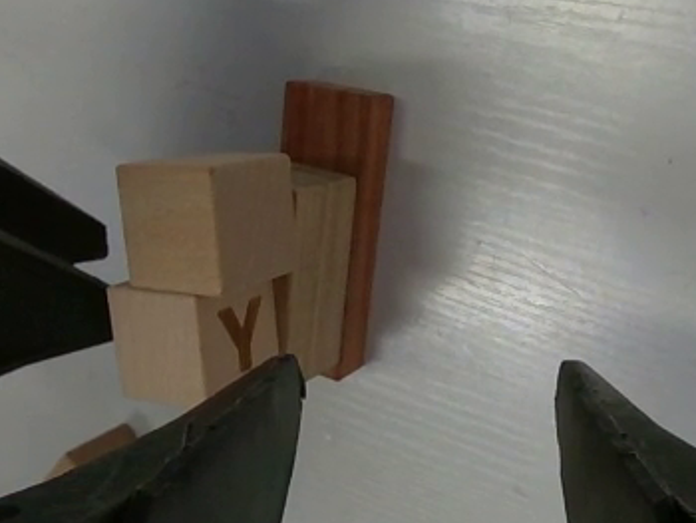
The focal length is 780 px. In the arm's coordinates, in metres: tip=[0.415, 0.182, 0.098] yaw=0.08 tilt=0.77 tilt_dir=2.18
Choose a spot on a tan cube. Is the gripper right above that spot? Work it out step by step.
Tan cube: at (209, 227)
Where the gripper would land: (566, 286)
Gap right in the picture: about -0.059 m
Gap up in the picture: about 0.024 m
Picture right, in the arm's axes = (cos(yaw), sin(yaw)) = (cos(0.08), sin(0.08)) = (0.997, 0.080)
Picture up, in the arm's axes = (-sin(yaw), cos(yaw)) = (-0.080, 0.997)
Move = gap right * picture right + gap up * picture up = -0.059 * (0.997, 0.080) + 0.024 * (-0.080, 0.997) = (-0.061, 0.019) m
New position = tip + move = (0.415, 0.182) + (-0.061, 0.019) = (0.354, 0.201) m
Distance to move = sqrt((-0.061)^2 + 0.019^2) = 0.064 m
Lined up (within 0.02 m)? 0.064 >= 0.02, so no
